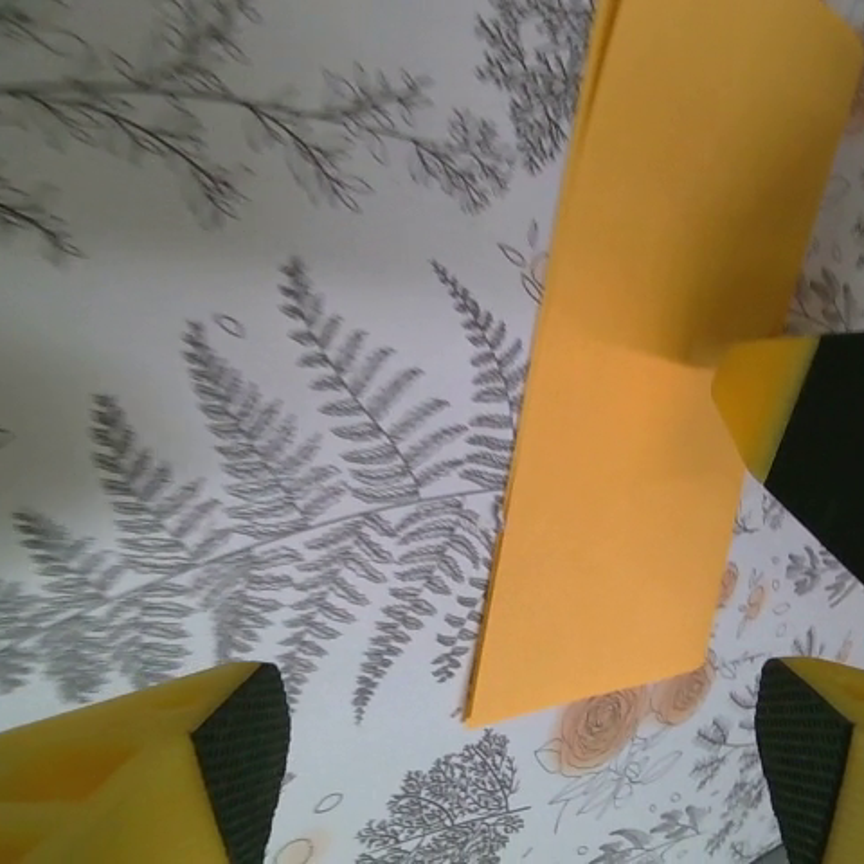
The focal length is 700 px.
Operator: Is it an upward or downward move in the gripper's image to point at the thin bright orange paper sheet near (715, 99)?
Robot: Up
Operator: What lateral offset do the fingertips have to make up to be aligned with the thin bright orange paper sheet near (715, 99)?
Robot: Right 1.9 inches
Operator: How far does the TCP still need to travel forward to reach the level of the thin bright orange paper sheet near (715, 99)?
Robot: 4.7 inches
